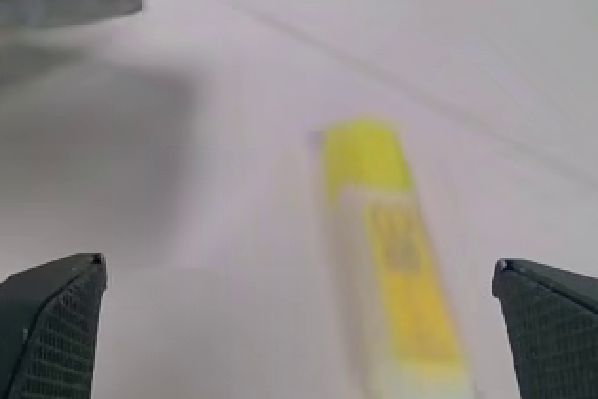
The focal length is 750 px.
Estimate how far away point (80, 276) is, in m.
0.089
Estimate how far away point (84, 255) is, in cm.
9.8
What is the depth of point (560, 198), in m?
0.259
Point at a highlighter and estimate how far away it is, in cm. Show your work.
Pixel: (397, 293)
Edge pixels: (341, 294), (436, 266)
Size in pixels = sqrt((436 - 341)^2 + (294 - 266)^2) = 99 px
Physical size: about 2.8 cm
Distance = focal length * physical size / size in pixels = 750 * 2.8 / 99 = 21.2 cm
